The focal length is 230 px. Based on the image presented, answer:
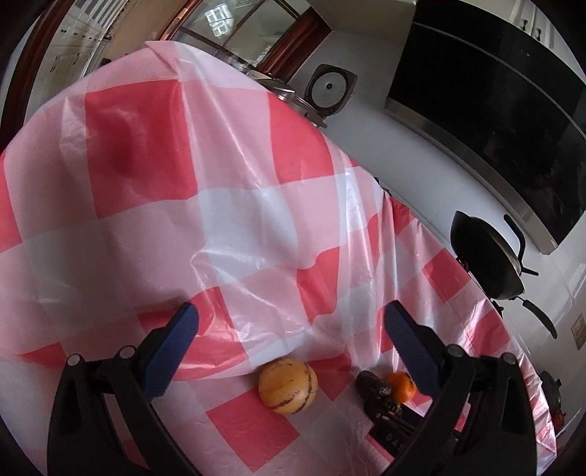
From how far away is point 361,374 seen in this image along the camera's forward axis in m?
0.214

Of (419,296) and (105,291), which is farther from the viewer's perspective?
(419,296)

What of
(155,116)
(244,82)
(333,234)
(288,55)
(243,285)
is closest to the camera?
(155,116)

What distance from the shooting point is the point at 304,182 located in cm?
14.1

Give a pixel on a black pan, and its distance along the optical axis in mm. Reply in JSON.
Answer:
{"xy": [483, 256], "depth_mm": 386}

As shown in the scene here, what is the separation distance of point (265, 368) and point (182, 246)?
10.8 cm

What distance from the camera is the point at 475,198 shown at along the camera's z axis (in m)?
0.639

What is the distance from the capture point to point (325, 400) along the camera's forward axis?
0.176 meters

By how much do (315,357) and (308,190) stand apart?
15.1 cm

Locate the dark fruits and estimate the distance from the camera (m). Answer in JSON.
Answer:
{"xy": [374, 384], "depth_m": 0.197}

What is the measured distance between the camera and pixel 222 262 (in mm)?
122

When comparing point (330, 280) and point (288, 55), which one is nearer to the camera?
point (330, 280)

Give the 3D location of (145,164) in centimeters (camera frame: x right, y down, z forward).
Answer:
(-6.4, -3.3, 7.8)

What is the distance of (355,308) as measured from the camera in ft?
0.708

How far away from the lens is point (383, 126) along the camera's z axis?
0.846m

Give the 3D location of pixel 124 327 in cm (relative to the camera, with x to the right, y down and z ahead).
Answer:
(-9.1, 4.7, 9.1)

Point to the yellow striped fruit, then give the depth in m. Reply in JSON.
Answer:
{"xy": [287, 385], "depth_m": 0.134}

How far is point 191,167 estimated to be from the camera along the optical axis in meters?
0.092

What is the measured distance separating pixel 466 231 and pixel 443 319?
0.326 meters
